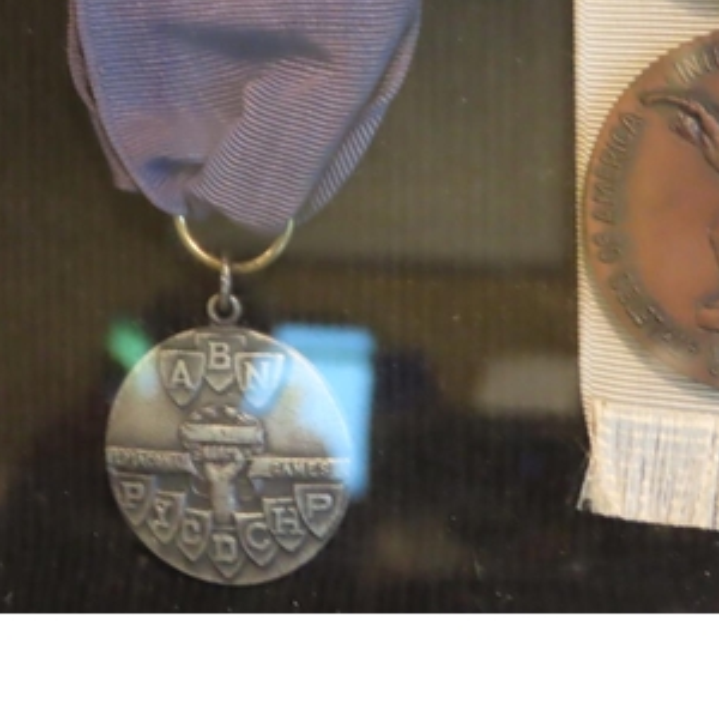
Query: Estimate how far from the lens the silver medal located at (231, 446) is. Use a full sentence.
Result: The scene depth at the silver medal located at (231, 446) is 22.1 cm.
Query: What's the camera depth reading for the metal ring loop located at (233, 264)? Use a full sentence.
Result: The distance from the camera to the metal ring loop located at (233, 264) is 22.4 cm.
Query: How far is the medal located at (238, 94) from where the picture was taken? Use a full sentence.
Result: The camera sees the medal located at (238, 94) at a depth of 21.9 cm.
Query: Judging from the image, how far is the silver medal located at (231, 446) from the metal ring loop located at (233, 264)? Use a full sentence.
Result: A straight line from the silver medal located at (231, 446) to the metal ring loop located at (233, 264) would be 1.9 cm long.
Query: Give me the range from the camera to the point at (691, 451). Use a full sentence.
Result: The distance between the lens and the point at (691, 451) is 21.4 cm.
